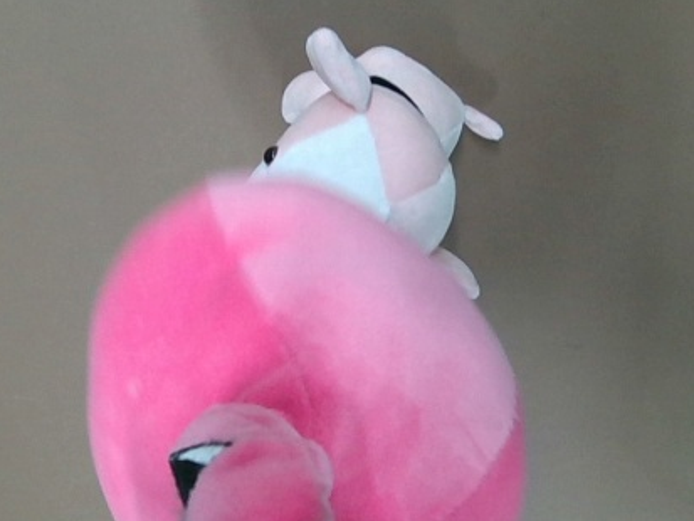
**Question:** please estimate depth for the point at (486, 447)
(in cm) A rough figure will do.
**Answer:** 17 centimetres

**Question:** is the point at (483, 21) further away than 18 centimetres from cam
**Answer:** yes

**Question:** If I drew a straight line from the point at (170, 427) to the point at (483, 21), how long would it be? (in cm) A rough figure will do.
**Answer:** 37 centimetres

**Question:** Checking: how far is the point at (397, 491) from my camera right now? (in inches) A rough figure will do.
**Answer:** 6 inches

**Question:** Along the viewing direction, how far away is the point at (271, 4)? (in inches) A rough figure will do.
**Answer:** 17 inches

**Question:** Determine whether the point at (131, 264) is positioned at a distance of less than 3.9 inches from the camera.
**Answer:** no

